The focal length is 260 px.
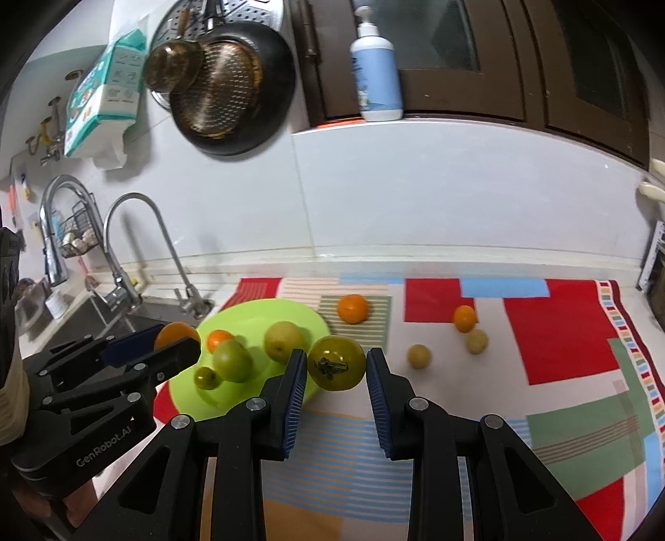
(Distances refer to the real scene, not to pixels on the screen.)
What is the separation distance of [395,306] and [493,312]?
0.146m

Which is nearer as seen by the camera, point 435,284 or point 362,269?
point 435,284

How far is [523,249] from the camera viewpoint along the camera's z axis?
1.086ft

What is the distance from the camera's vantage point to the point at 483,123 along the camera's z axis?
0.253m

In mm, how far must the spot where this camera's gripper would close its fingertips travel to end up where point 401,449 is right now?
72

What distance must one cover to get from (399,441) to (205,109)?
414mm

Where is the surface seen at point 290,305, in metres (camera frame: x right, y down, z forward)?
(-0.066, 0.027, 0.365)

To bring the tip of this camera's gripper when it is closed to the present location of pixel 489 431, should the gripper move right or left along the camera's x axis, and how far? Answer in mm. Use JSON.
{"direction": "right", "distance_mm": 43}

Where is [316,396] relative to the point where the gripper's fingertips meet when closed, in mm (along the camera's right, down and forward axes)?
(-23, 81, 125)

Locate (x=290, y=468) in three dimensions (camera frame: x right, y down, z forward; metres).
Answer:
(-0.042, 0.166, 0.188)

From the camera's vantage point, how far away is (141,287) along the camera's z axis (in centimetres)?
56.0

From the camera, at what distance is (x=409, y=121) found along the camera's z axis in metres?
0.276

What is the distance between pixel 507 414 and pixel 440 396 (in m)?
0.077

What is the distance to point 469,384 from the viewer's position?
23.4 centimetres

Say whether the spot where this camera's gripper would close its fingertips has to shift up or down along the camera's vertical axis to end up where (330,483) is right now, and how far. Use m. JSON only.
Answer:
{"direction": "down", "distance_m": 0.134}

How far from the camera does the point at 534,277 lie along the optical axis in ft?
1.069

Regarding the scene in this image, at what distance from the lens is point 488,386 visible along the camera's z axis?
22.5 centimetres

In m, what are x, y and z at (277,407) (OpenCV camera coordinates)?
(-0.019, 0.039, 0.075)

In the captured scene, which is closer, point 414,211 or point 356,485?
point 356,485

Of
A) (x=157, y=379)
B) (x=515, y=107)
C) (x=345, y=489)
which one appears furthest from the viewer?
(x=515, y=107)

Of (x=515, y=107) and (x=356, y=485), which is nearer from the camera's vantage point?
(x=356, y=485)

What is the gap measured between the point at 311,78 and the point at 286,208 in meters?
0.229

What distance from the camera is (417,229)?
0.362 meters

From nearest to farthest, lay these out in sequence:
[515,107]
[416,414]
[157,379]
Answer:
[416,414], [157,379], [515,107]

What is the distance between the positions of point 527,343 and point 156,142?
0.696 metres

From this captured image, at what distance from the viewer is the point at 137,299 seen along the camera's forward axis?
1.673 feet

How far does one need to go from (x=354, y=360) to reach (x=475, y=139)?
12.85 inches
